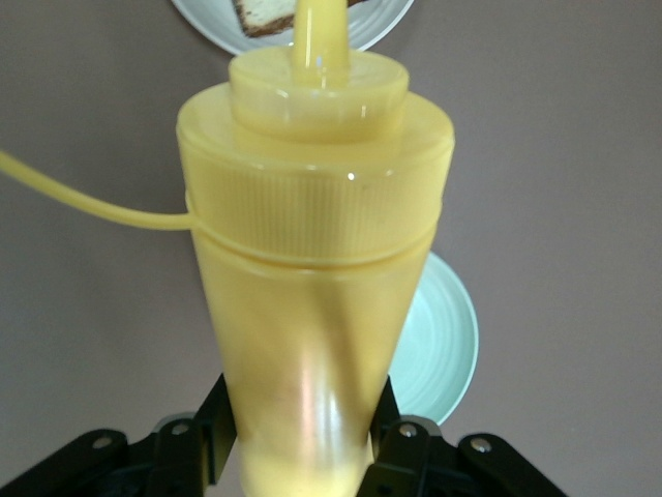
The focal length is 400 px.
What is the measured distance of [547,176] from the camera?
344mm

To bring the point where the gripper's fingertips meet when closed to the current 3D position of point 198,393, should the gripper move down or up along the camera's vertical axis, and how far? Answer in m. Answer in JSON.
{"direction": "down", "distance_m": 0.066}

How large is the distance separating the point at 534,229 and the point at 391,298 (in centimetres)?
22.2

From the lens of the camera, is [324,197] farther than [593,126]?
No

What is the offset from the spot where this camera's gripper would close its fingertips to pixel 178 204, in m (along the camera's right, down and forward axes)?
(-0.113, -0.096, 0.155)

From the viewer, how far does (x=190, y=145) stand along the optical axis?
87 mm

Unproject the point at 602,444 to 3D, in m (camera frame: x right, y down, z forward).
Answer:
(0.272, 0.196, 0.400)

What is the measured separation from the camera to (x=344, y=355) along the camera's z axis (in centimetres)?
10.1

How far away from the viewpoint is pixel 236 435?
15.2cm

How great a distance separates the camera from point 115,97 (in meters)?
0.300

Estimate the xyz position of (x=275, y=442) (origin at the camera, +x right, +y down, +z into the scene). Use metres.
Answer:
(-0.017, 0.056, 0.116)

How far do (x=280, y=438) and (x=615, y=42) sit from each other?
39.9cm

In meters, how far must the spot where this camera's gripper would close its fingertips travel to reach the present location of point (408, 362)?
0.209

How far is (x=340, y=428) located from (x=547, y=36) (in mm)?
351

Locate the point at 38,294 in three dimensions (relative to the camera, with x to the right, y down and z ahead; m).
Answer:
(-0.239, 0.036, 0.321)

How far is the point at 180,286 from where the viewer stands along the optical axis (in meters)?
0.331

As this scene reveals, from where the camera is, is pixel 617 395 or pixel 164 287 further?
pixel 617 395

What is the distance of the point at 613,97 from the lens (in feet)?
1.106

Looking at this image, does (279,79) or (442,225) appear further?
(442,225)

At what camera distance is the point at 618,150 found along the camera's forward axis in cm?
34.6

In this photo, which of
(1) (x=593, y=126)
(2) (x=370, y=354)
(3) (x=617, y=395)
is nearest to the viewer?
(2) (x=370, y=354)

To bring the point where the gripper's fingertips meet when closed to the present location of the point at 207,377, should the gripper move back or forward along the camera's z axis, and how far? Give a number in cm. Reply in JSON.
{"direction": "forward", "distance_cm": 18.4}

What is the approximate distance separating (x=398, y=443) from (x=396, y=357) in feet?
0.821

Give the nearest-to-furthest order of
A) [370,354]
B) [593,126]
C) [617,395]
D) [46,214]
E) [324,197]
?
[324,197]
[370,354]
[46,214]
[593,126]
[617,395]

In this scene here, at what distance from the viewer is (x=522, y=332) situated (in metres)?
0.369

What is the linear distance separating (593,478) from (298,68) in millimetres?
496

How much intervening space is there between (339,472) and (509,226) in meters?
0.286
